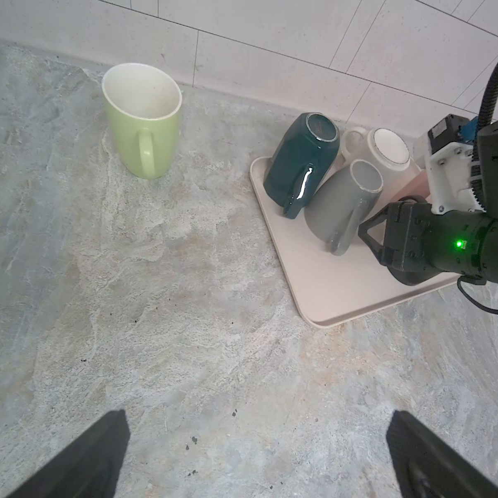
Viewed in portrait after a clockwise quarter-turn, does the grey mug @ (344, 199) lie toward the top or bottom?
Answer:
bottom
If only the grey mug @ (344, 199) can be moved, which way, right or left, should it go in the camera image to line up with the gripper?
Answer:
left
